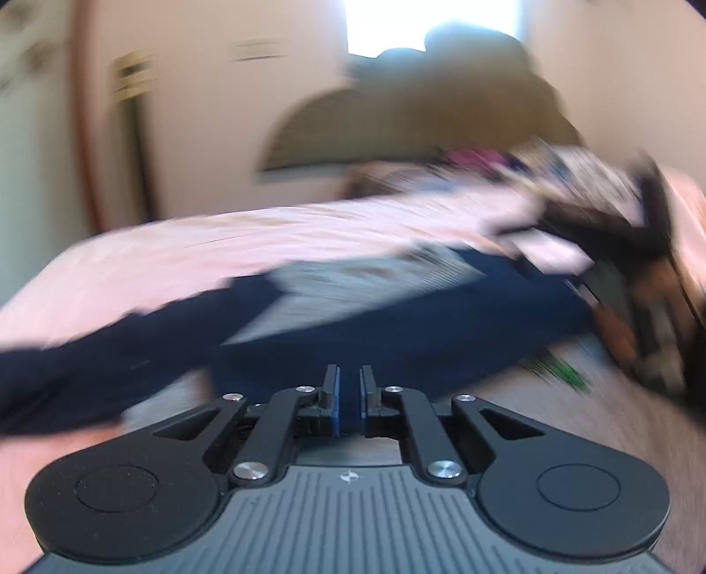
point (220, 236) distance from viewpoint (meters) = 0.453
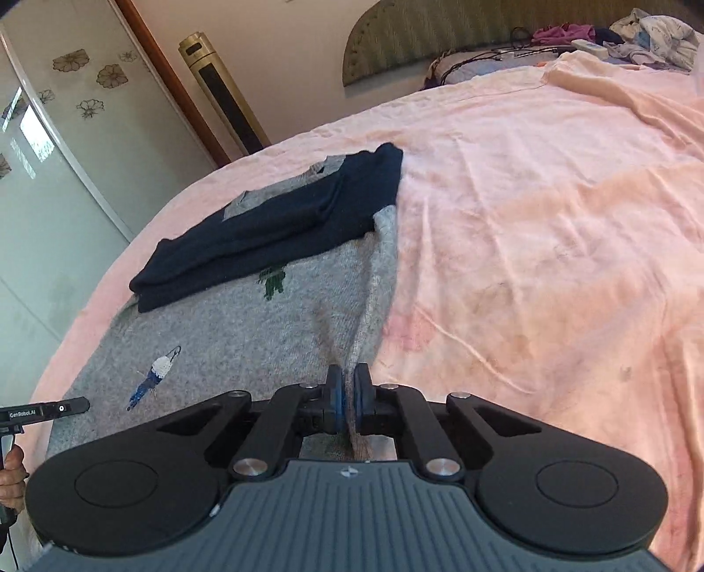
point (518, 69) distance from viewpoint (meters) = 0.442
